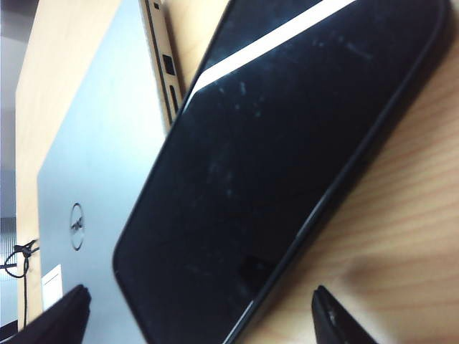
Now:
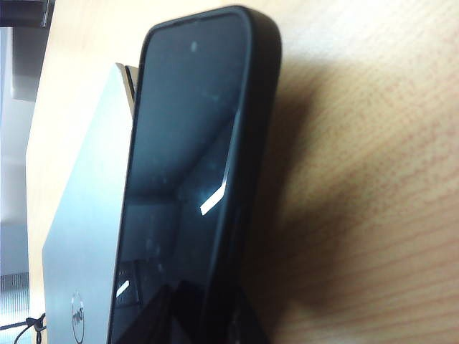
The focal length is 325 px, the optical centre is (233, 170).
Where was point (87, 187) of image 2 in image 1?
[99, 107]
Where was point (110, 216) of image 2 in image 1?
[124, 129]
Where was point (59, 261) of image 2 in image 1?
[62, 181]
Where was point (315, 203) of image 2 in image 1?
hidden
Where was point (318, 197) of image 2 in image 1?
hidden
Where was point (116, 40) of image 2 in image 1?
out of view
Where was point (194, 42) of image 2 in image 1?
out of view
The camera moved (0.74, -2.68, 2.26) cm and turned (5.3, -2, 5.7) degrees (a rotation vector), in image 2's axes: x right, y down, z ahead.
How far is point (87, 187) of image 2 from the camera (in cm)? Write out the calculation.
Same point in image 1: (99, 107)
Lens distortion: small
Without the rotation = (99, 107) rotated by (-5.3, 2, -5.7) degrees = (110, 151)
Parallax in y = 151 - 187 = -36 px
Pixels from centre = 151 - 170 = -19 px
Depth = (focal length * move down - pixels from centre * move ahead) / parallax = (325 * (-2.68) - (-19) * 2.26) / (-36) = (-871 - (-42.94)) / (-36) = -828.06 / (-36) = 23.0 cm
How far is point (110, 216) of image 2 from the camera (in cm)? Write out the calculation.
Same point in image 1: (124, 129)
Lens distortion: small
Without the rotation = (124, 129) rotated by (-5.3, 2, -5.7) degrees = (135, 170)
Parallax in y = 170 - 216 = -46 px
Pixels from centre = 170 - 170 = 0 px
Depth = (focal length * move down - pixels from centre * move ahead) / parallax = (325 * (-2.68) - 0 * 2.26) / (-46) = (-871 - 0) / (-46) = -871 / (-46) = 18.9 cm
